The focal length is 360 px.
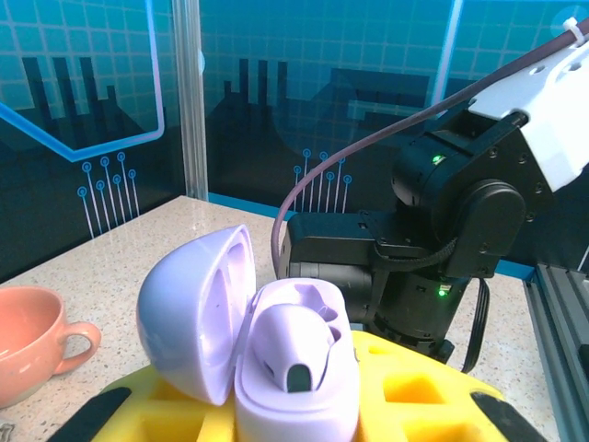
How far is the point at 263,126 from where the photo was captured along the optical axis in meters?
0.754

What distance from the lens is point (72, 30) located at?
536 mm

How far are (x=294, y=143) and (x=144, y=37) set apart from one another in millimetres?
340

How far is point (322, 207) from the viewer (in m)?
0.771

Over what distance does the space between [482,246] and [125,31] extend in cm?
67.5

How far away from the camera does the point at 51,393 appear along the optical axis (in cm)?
35.7

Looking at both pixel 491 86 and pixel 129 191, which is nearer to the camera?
pixel 491 86

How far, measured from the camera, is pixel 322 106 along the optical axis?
0.688 meters

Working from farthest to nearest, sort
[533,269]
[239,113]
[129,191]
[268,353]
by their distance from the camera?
[239,113]
[129,191]
[533,269]
[268,353]

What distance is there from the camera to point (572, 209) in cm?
58.0

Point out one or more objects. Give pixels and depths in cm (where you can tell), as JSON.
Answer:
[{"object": "coral cup", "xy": [28, 336]}, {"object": "lid", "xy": [189, 313], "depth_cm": 5.1}, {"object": "open lilac charging case", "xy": [276, 387], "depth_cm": 5.3}]

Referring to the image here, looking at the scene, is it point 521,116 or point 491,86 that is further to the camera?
point 491,86

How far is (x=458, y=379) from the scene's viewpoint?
0.063 m

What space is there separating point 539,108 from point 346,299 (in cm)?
14.3

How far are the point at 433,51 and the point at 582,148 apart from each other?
0.466m

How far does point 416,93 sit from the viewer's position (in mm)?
613

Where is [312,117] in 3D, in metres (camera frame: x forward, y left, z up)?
(0.705, -0.035, 0.203)

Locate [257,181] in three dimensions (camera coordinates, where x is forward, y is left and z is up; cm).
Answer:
(81.4, 8.4, 8.7)
